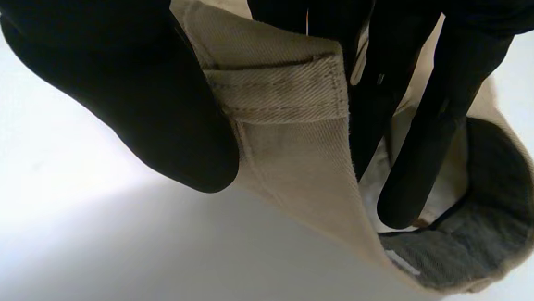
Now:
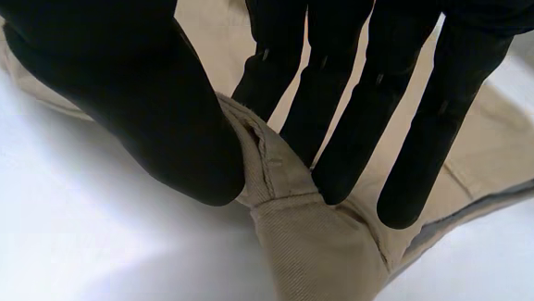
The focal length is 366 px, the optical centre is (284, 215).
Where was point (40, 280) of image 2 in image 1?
[85, 170]
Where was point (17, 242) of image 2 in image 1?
[65, 133]
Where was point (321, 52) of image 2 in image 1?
out of view
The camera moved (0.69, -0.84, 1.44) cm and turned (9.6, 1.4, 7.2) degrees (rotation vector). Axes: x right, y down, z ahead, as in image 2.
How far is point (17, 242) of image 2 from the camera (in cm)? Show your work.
Match in image 1: (65, 133)
Lens distortion: small
With the camera's turn undone = (65, 133) rotated by (-9.6, -1.4, -7.2) degrees = (52, 223)
Parallax in x = 52 − 17 = 35 px
Pixels from centre = 52 − 284 = -232 px
Depth = (focal length × move right − pixels from centre × move ahead) ÷ parallax = (366 × 0.69 − (-232) × 1.44) ÷ 35 = (252.54 − (-334.08)) ÷ 35 = 586.62 ÷ 35 = 16.8 cm
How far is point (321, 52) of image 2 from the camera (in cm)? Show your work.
Match in image 1: out of view, so can't triangulate
Depth by eye ≈ 12.9 cm
